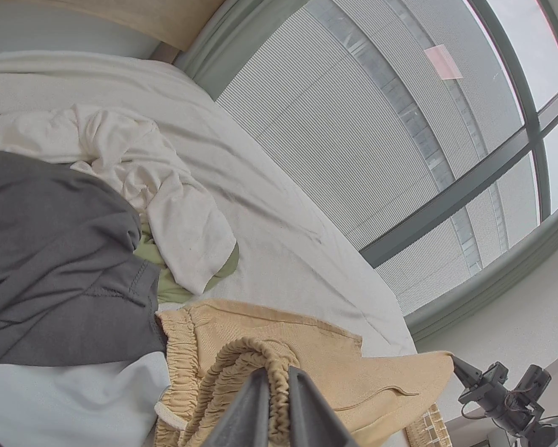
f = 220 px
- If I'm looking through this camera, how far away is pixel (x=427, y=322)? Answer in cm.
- Approximately 145.7 cm
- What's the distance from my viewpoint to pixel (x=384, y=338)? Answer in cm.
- Approximately 65.7 cm
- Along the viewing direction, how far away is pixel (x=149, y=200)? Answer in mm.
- Approximately 228 mm
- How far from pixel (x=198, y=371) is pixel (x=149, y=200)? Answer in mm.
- Approximately 188 mm
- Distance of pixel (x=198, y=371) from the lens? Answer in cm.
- Approximately 14.5 cm
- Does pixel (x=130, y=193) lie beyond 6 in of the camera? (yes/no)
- Yes
